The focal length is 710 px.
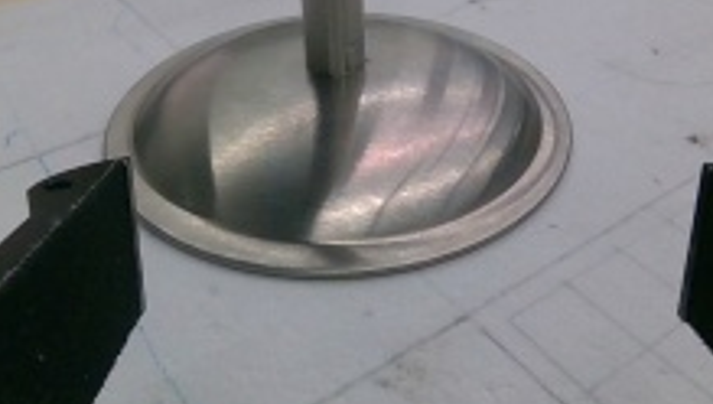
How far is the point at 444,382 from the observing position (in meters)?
0.154

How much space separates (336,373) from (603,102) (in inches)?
5.47

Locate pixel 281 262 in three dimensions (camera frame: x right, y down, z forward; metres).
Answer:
(-0.019, 0.015, 0.179)

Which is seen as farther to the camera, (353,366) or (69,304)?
(353,366)

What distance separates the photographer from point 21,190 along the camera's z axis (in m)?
0.206

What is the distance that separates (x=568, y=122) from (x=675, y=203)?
1.78 inches

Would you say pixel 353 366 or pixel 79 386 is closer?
pixel 79 386

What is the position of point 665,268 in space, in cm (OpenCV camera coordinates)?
(7.7, 1.6, 17.9)

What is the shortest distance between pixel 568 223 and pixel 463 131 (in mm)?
45

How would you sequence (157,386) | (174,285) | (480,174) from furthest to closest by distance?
(480,174)
(174,285)
(157,386)

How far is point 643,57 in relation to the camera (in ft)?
0.862

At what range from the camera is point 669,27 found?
11.07 inches

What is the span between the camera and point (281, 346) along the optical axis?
6.38 inches

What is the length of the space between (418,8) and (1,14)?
0.181m

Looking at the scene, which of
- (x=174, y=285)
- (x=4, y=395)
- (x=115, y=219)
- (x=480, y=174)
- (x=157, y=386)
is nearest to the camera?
(x=4, y=395)

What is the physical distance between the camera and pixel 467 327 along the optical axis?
166 millimetres

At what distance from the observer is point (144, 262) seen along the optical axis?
0.603 feet

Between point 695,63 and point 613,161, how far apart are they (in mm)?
75

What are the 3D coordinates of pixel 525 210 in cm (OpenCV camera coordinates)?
(4.6, 0.2, 19.4)

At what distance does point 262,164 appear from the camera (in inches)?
8.07

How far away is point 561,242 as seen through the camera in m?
0.187

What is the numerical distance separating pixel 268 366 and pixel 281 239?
38 millimetres

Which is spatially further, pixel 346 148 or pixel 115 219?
pixel 346 148
